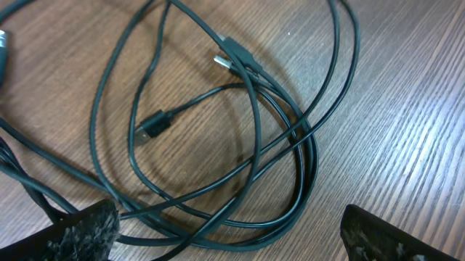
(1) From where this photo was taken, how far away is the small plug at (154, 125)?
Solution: 151mm
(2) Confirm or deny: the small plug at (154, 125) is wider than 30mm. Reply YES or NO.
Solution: NO
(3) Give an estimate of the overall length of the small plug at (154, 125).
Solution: 31mm
